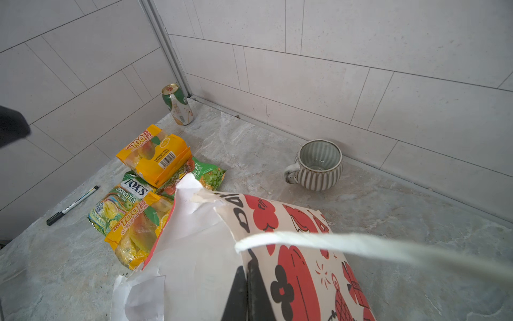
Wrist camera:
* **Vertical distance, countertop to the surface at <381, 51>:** 218 mm.
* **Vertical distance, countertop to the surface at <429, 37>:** 241 mm.
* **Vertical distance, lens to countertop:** 385 mm.
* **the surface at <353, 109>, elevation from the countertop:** 108 mm.
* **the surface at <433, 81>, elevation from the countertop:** 188 mm.
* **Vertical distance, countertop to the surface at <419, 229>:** 0 mm.
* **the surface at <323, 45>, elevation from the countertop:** 216 mm.
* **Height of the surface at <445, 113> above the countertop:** 145 mm.
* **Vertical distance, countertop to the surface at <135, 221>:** 64 mm.
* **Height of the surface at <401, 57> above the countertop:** 214 mm.
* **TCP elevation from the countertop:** 280 mm.
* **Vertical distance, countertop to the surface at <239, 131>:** 0 mm.
